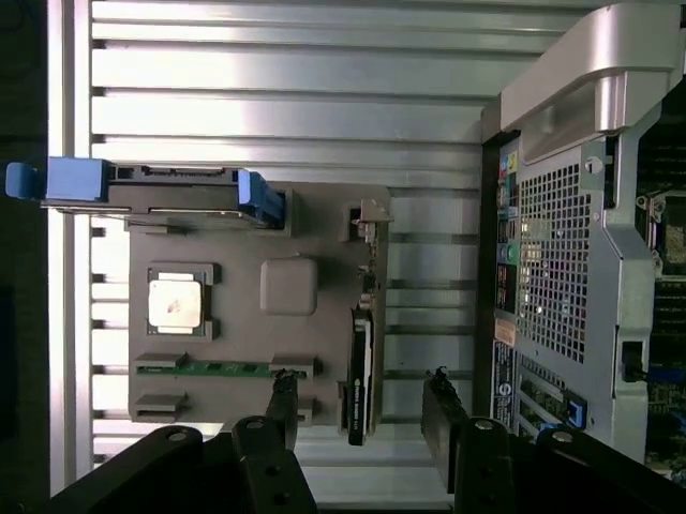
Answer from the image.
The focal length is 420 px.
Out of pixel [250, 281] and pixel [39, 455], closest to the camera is pixel [250, 281].
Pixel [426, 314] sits 0.367 m from the camera.
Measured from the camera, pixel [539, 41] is 0.358 m away.
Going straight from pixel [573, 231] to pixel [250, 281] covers 0.243 m.
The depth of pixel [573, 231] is 0.239 m.
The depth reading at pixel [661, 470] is 0.343 m.
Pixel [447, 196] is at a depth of 0.363 m.
